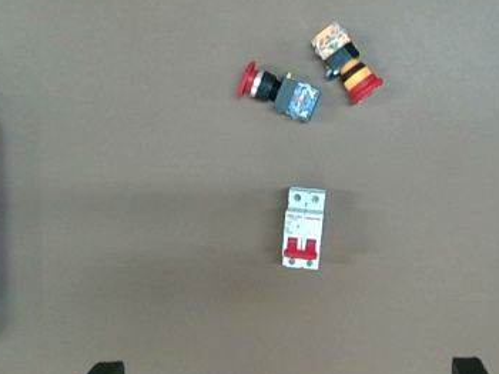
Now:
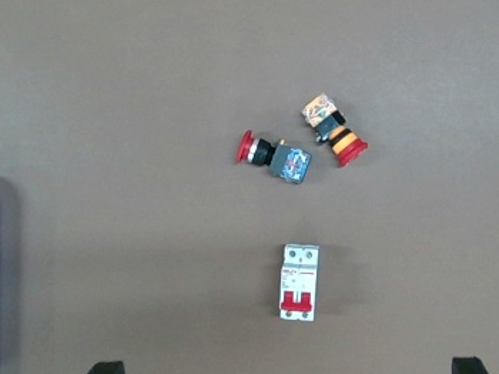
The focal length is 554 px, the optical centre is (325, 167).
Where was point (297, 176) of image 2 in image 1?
[304, 113]
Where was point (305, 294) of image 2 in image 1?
[310, 241]
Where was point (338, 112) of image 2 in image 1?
[351, 43]
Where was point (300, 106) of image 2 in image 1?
[309, 36]
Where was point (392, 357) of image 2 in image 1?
[400, 309]
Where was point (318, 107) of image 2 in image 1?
[330, 38]
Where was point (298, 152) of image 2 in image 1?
[306, 86]
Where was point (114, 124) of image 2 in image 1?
[104, 51]
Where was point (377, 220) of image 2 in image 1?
[389, 164]
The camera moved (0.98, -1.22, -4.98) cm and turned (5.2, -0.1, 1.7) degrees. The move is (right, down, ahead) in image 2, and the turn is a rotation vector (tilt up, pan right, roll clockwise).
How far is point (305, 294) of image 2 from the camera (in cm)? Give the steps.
Match in image 1: (310, 241)
Lens distortion: small
With the camera's turn undone = (310, 241) rotated by (-5.2, 0.1, -1.7) degrees = (314, 293)
Disparity in x = 314 - 305 = 9 px, too small to triangulate
Depth ≈ 56.0 cm
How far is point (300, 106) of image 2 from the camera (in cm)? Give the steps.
Match in image 1: (309, 36)
Lens distortion: small
With the camera's turn undone = (309, 36) rotated by (-5.2, 0.1, -1.7) degrees = (307, 89)
Disparity in y = 89 - 106 = -17 px
Pixels from centre = 89 - 167 = -78 px
Depth = (focal length × move down - pixels from centre × move ahead) / disparity = (554 × (-1.22) - (-78) × (-4.98)) / (-17) = (-675.88 - 388.44) / (-17) = -1064.32 / (-17) = 62.6 cm
